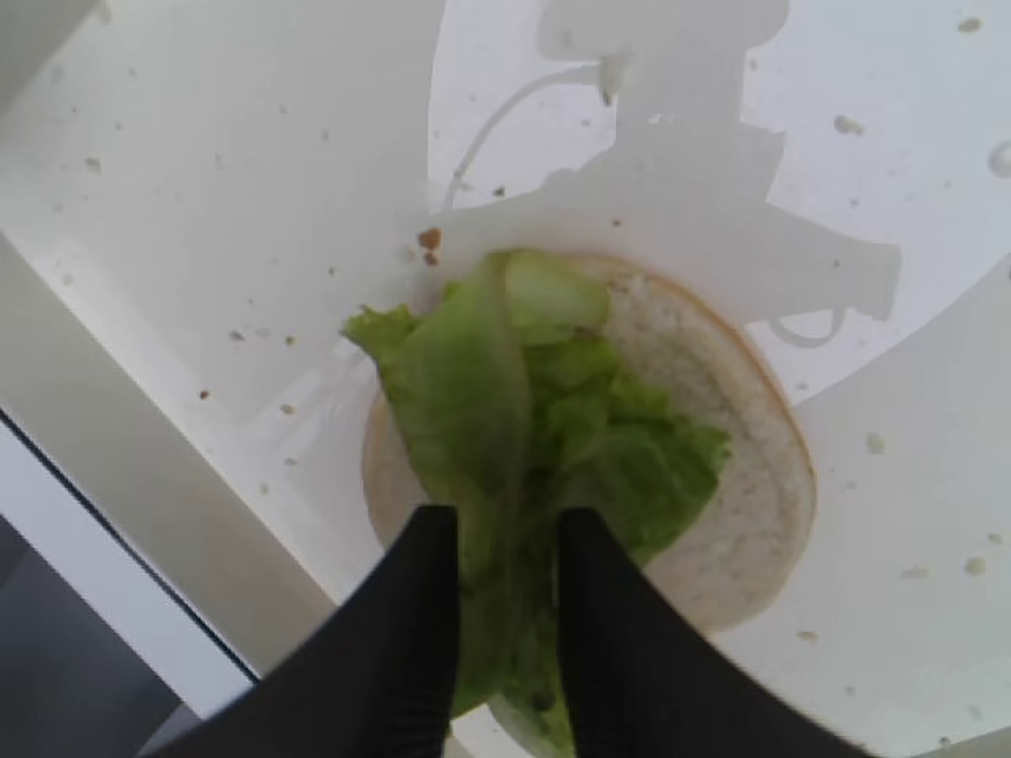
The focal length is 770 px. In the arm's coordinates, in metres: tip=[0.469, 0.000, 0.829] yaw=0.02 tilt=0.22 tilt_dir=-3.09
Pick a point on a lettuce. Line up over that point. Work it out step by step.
Lettuce: pixel (529, 450)
Spot straight below the gripper: (517, 542)
Gap right in the picture ≈ 0.000 m
Gap up in the picture ≈ 0.014 m
Picture right, in the arm's axes = (cos(yaw), sin(yaw)) = (cos(0.02), sin(0.02)) = (1.000, 0.020)
Picture up, in the arm's axes = (-sin(yaw), cos(yaw)) = (-0.020, 1.000)
Move = gap right · picture right + gap up · picture up = 0.000 · (1.000, 0.020) + 0.014 · (-0.020, 1.000) = (0.000, 0.014) m
Target = tip + move = (0.469, 0.000) + (0.000, 0.014) = (0.469, 0.014) m
Distance to move = √(0.000² + 0.014²) = 0.014 m
Lined up before the move (within 0.02 m)? 0.014 < 0.02, so yes
